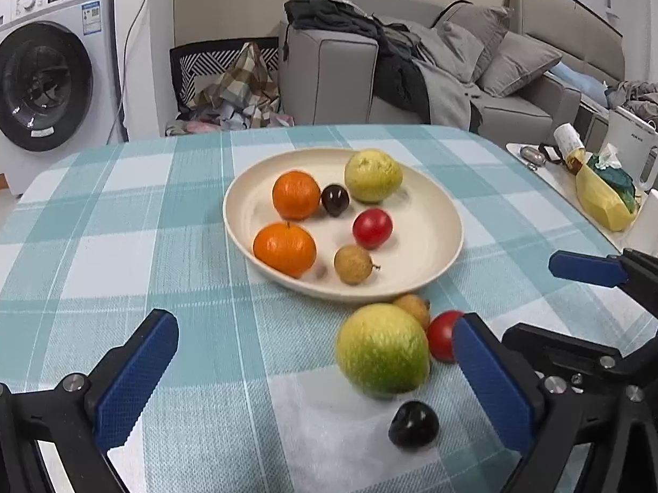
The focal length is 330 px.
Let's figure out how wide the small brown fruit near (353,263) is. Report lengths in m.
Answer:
Probably around 0.032 metres.
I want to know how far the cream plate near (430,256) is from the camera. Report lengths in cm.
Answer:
Around 30.1 centimetres.
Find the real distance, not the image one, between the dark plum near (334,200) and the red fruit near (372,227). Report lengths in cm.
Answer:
Best guess: 6.0 centimetres.
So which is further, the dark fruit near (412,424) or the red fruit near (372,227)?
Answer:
The red fruit is the farther one.
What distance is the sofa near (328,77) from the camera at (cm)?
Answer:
Somewhere near 107.8 centimetres.
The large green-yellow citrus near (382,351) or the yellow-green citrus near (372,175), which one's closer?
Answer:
The large green-yellow citrus is the nearer one.
